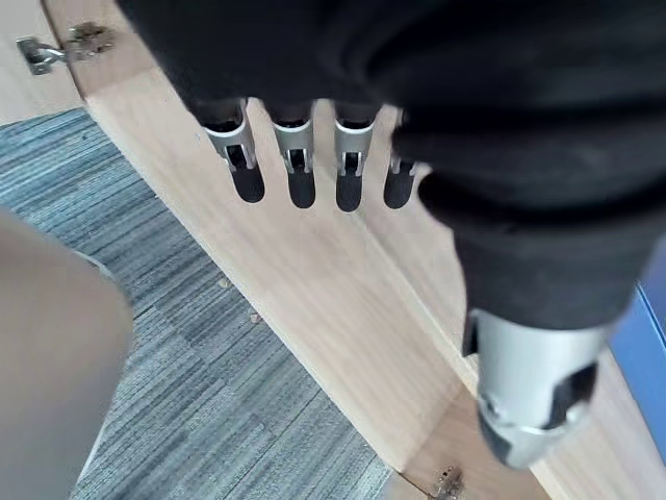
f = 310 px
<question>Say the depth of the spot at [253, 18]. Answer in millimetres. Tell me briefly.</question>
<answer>Looking through the camera, the spot at [253, 18] is about 42 mm away.</answer>
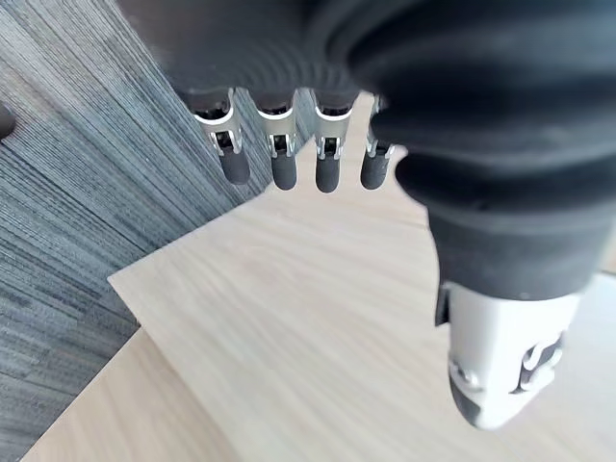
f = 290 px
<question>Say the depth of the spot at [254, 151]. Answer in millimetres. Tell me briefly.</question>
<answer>Looking through the camera, the spot at [254, 151] is about 812 mm away.</answer>
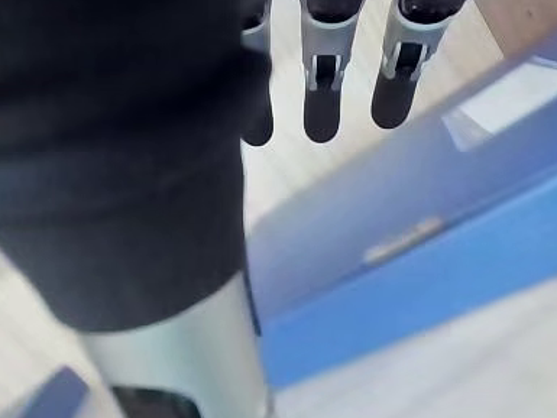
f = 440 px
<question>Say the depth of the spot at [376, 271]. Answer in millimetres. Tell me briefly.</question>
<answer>Looking through the camera, the spot at [376, 271] is about 194 mm away.</answer>
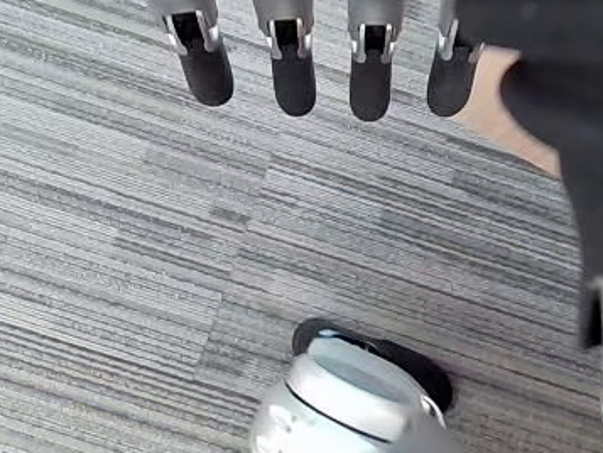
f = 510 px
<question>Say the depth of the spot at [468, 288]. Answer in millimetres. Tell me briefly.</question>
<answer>Looking through the camera, the spot at [468, 288] is about 627 mm away.</answer>
